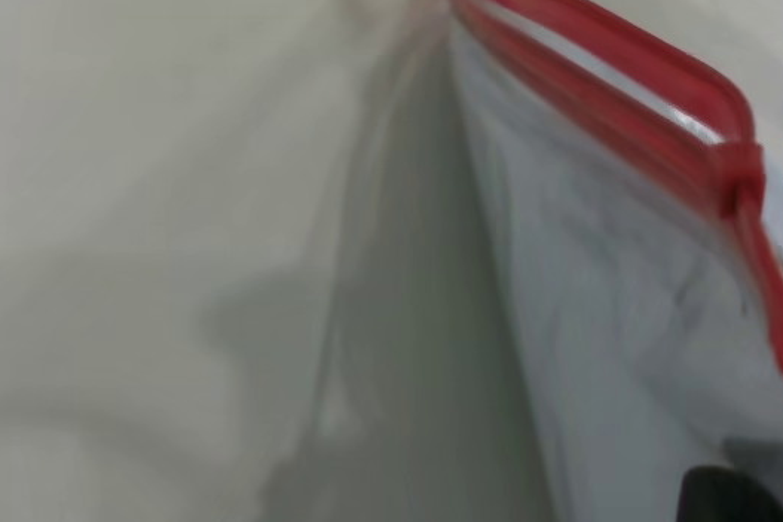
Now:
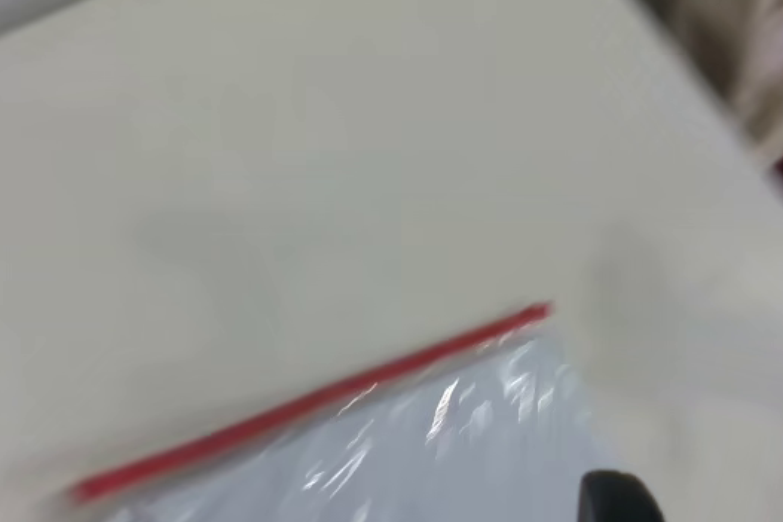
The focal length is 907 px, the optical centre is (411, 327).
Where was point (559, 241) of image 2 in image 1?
out of view
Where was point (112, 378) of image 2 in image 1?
[90, 165]
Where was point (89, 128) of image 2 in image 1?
out of view
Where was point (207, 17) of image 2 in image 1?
out of view
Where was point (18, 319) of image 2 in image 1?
out of view
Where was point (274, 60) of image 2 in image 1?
out of view
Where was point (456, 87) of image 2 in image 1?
out of view
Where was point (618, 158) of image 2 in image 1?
out of view
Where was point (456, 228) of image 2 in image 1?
out of view
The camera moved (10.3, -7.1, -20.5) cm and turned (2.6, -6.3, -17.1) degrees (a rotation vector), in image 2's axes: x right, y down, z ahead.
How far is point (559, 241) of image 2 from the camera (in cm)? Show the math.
Match in image 1: out of view, so can't triangulate
Depth ≈ 62.8 cm
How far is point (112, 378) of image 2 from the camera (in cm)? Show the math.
Match in image 1: (90, 165)
Lens distortion: small
With the camera's turn undone = (90, 165) rotated by (-2.6, 6.3, 17.1) degrees = (252, 141)
Shift in y = 141 − 378 = -237 px
Pixels from centre = 141 − 327 = -186 px
Depth = (focal length × move down − pixels from centre × move ahead) ÷ shift = (907 × (-7.1) − (-186) × (-20.5)) ÷ (-237) = (-6439.7 − 3813) ÷ (-237) = -10252.7 ÷ (-237) = 43.3 cm
